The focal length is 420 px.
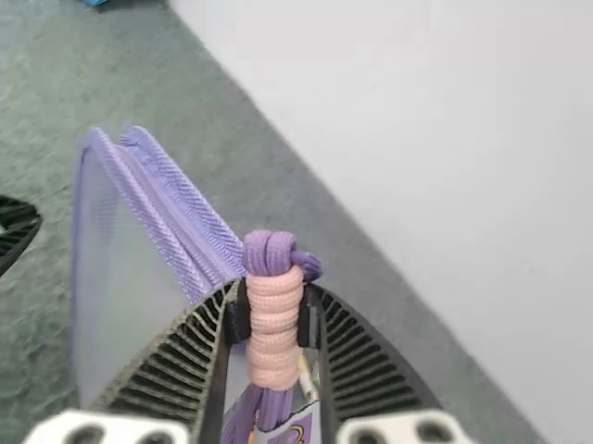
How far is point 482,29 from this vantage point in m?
0.38

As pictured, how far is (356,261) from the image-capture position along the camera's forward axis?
1.716 ft

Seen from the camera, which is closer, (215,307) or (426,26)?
(215,307)

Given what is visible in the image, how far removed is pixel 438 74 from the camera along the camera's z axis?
16.54 inches

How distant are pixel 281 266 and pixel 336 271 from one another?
37.6 cm

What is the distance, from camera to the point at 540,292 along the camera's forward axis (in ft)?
1.50

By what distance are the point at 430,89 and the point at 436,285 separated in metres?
0.24

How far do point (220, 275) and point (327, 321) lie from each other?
0.185 ft

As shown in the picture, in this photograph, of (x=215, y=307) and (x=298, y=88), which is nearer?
(x=215, y=307)

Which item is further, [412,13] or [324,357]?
[412,13]

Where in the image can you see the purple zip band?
[177,208]

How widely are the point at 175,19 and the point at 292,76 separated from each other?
0.19m

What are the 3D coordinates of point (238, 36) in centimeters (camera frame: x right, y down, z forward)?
(-8.6, -23.8, 53.6)

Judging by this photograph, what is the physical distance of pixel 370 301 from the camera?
50.3cm

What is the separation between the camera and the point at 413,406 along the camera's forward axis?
0.271 ft

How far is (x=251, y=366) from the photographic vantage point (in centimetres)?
13.2

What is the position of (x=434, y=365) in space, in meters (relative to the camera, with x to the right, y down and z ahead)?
(0.154, 0.172, 0.504)

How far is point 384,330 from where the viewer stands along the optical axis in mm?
493
